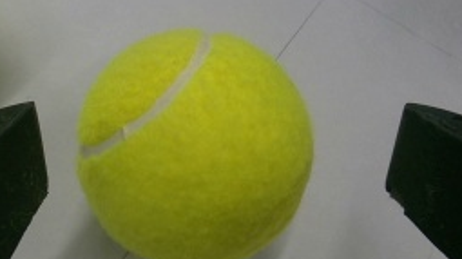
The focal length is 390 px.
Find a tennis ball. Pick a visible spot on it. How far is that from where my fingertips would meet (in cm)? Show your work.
Where the fingertips would meet: pixel (209, 138), depth ~ 10.8 cm
Tennis ball: pixel (196, 129), depth ~ 8.3 cm
Forward = object depth - fingertip depth = 8.3 - 10.8 = -2.5 cm
Right of the fingertips ~ -0.4 cm
Down from the fingertips ~ -0.1 cm
Distance = sqrt(forward**2 + right**2 + down**2) = sqrt((-2.5)**2 + (-0.4)**2 + (-0.1)**2) = 2.5 cm
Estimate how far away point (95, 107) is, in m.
0.095
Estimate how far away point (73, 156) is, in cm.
14.2
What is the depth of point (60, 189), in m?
0.136
